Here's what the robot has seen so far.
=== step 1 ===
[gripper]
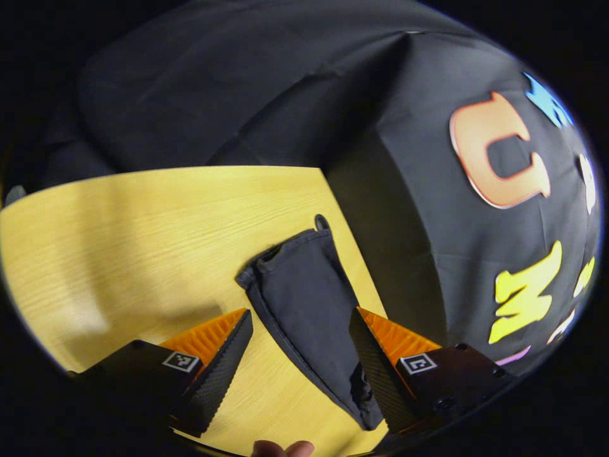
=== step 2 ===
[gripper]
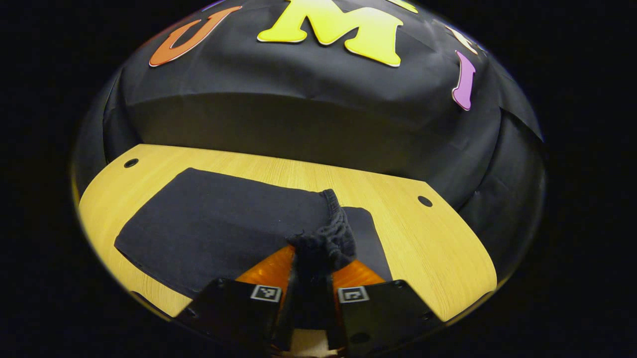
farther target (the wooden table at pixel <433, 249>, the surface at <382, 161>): the surface at <382, 161>
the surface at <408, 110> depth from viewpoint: 33.1 centimetres
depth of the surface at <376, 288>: 7.1 centimetres
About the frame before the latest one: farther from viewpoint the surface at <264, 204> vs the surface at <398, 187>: the surface at <398, 187>
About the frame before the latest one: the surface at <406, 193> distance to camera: 40.2 centimetres
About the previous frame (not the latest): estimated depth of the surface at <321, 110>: 43.0 centimetres
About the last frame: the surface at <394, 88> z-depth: 29.1 centimetres
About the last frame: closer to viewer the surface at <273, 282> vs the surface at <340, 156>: the surface at <273, 282>
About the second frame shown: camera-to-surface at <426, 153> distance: 42.4 centimetres
